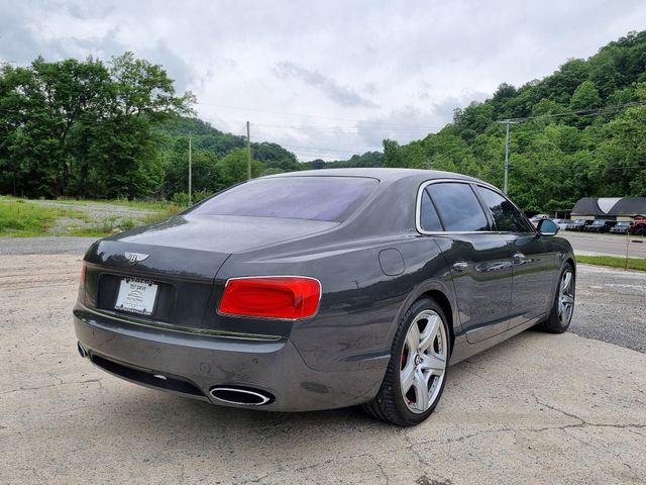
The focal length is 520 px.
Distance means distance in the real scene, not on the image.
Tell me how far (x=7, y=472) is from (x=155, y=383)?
0.74m

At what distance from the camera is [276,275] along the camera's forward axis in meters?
2.32

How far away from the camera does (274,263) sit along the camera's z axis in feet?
7.75

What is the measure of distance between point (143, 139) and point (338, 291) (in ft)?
184

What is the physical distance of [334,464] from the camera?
2486 millimetres

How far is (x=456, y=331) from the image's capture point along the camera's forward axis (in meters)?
3.26

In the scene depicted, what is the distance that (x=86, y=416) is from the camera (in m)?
2.98

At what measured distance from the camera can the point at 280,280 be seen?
2.30 metres

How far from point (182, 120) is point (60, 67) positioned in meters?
13.6

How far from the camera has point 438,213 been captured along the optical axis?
346 centimetres

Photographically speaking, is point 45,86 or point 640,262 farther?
point 45,86

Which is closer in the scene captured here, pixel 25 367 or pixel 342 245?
pixel 342 245

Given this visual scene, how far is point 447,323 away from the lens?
3186 mm

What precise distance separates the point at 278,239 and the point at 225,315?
0.48m

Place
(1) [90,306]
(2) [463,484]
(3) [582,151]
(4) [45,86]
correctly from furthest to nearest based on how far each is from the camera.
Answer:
(3) [582,151] > (4) [45,86] > (1) [90,306] > (2) [463,484]

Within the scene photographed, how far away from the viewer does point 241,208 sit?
132 inches

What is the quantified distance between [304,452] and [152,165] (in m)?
57.8

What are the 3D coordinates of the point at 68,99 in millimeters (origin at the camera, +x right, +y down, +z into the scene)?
(-26748, -14989, 54188)

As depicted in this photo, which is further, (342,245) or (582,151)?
(582,151)

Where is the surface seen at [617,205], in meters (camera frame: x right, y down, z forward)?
(28.94, -3.62, 50.78)

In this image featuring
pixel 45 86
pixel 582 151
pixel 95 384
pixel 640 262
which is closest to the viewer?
pixel 95 384

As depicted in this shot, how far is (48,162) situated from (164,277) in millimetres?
58092

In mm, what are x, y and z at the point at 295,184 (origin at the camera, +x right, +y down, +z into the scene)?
(-195, -407, 3623)
